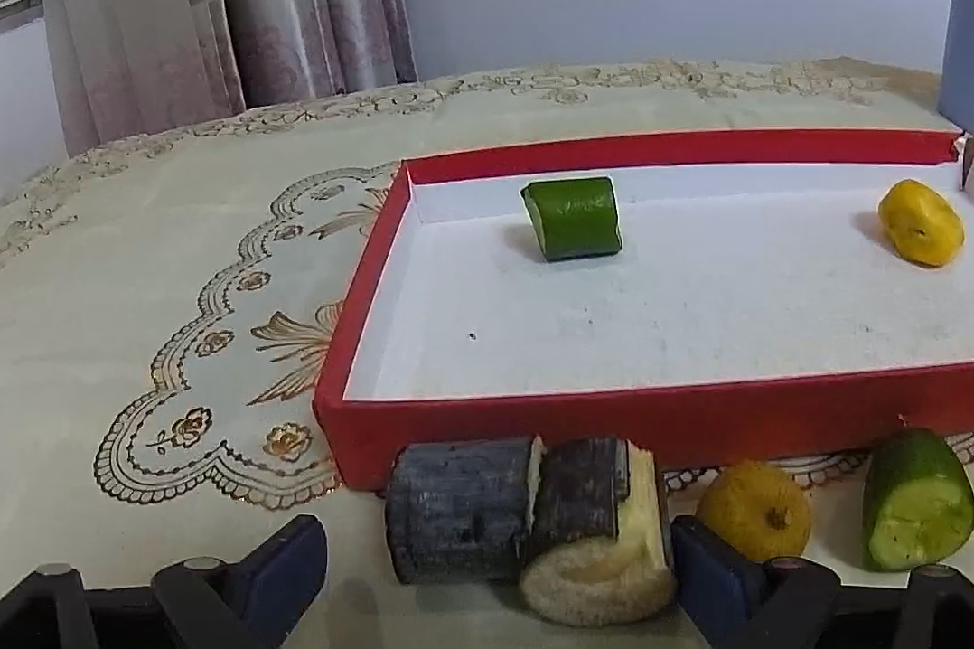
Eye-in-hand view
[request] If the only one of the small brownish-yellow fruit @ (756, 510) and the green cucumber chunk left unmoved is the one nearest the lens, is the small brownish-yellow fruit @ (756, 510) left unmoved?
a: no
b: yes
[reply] b
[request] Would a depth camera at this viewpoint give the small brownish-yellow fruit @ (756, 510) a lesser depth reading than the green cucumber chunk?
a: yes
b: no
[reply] a
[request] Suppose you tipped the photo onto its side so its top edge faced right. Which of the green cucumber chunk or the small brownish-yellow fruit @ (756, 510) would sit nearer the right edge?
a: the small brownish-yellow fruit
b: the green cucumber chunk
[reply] b
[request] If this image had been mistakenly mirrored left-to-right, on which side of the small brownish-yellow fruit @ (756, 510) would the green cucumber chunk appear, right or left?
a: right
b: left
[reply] a
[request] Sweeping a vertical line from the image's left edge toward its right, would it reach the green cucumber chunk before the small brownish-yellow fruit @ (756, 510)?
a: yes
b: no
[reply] a
